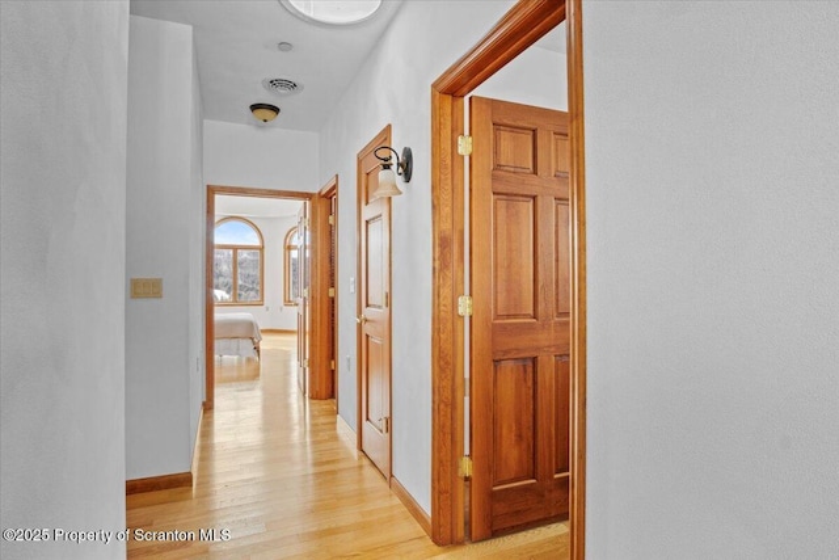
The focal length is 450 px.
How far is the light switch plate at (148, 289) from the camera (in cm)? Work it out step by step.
Opposite edges: (129, 288), (162, 288)
True span ≈ 19.9 cm
Apparent span = 162 − 129 = 33 px
Depth = focal length × true span / apparent span = 450 × 19.9 / 33 = 271.4 cm
